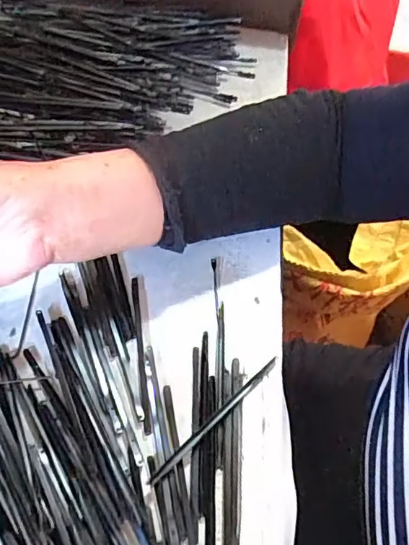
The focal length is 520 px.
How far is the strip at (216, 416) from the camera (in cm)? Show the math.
Edge pixels: (149, 484), (275, 361)
True size ≈ 9.1 cm
Apparent size = sqrt((275 - 149)^2 + (484 - 361)^2) = 176 px
Distance = focal length * true size / apparent size = 520 * 9.1 / 176 = 26.9 cm
